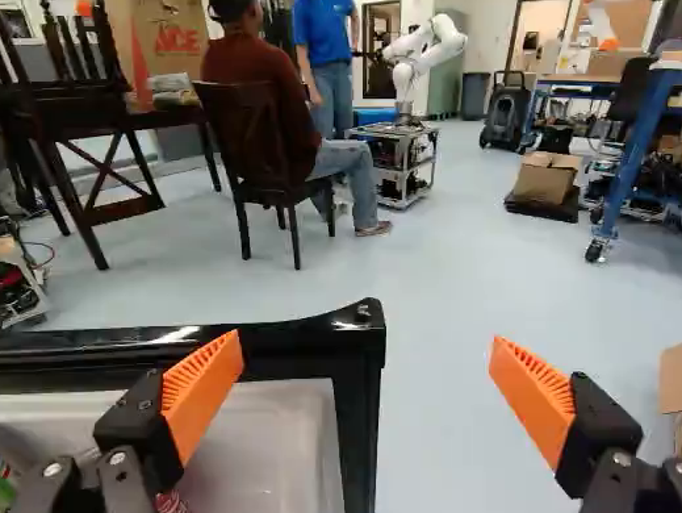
direct distance the wooden chair at column 259, row 158–the blue workbench at column 640, row 153 (cm):
195
the wooden chair at column 259, row 158 camera range (cm):
156
camera-to-surface at column 358, row 126 distance (cm):
251
camera-nearest of the surface at column 443, row 378 and the blue workbench at column 640, row 153:
surface at column 443, row 378
the surface at column 460, row 436 depth value (cm):
89
deeper of the surface at column 296, row 292 and the surface at column 25, row 184:
surface at column 25, row 184
the surface at column 185, row 88 depth from viewpoint (cm):
205
the surface at column 355, row 170 depth value (cm):
188
